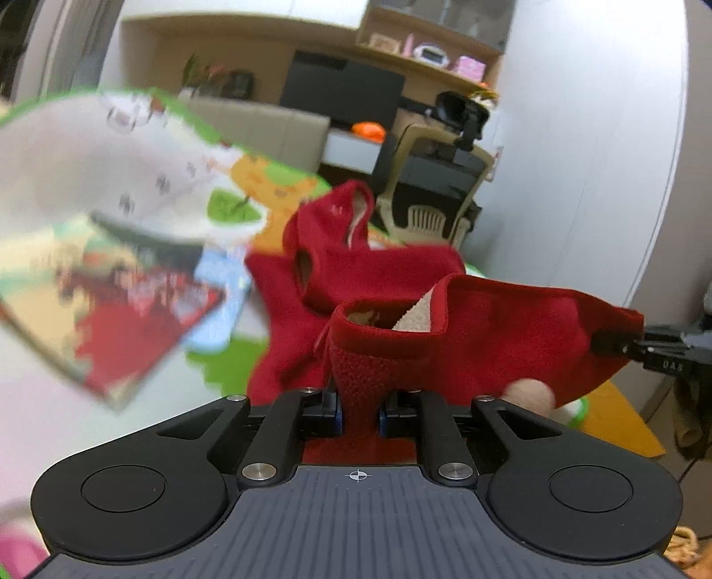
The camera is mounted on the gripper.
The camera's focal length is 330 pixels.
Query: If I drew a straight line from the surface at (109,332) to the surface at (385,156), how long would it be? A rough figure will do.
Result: 115 centimetres.
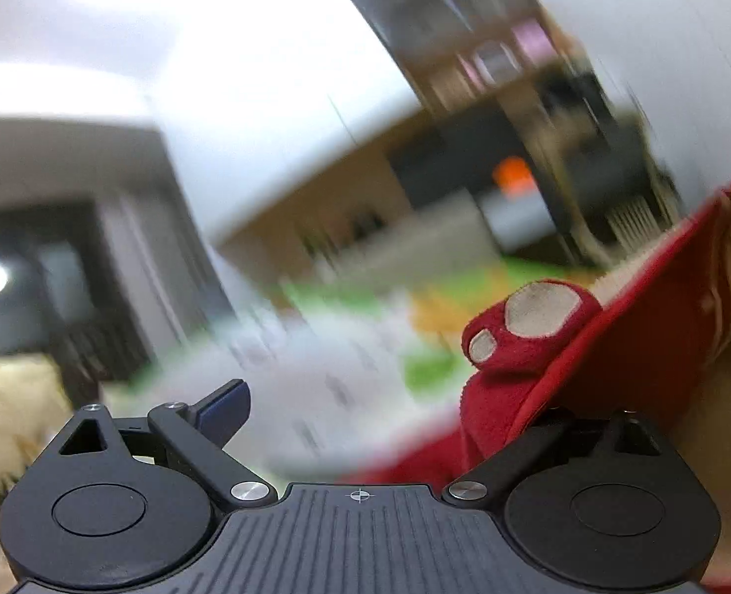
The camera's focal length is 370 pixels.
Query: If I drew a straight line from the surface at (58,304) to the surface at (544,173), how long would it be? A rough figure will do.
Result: 278 centimetres.
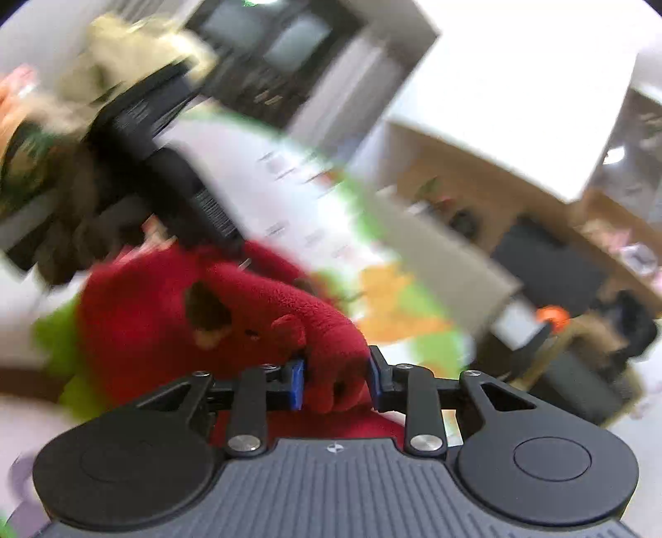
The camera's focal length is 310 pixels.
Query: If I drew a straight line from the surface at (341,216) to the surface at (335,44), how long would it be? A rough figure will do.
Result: 244 centimetres.
